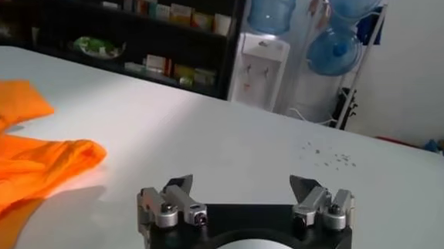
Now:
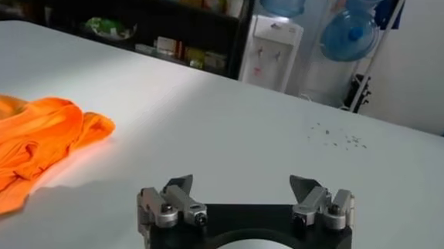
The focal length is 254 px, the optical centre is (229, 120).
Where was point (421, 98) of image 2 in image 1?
[405, 109]
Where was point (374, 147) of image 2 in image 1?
[363, 165]
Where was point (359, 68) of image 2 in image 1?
[345, 82]
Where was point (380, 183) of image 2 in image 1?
[370, 203]
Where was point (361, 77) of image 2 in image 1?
[348, 90]
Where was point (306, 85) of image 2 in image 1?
[294, 99]
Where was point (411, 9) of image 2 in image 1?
[391, 25]
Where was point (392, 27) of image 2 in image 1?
[374, 42]
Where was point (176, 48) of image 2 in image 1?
[165, 65]
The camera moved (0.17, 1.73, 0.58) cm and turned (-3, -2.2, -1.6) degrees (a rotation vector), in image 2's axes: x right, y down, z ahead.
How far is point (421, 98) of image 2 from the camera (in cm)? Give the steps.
Same point in image 1: (405, 109)
Lens distortion: small
Corrected for the turn = (405, 109) rotated by (3, 2.2, 1.6) degrees = (421, 100)
Disparity in y = 100 − 98 = 2 px, too small to triangulate
Depth by eye ≈ 176.4 cm
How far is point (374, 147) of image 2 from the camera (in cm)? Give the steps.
Same point in image 1: (363, 165)
Lens distortion: small
Corrected for the turn = (363, 165) rotated by (3, 2.2, 1.6) degrees = (373, 156)
Disparity in y = 156 − 147 = 9 px, too small to triangulate
Depth by eye ≈ 47.4 cm
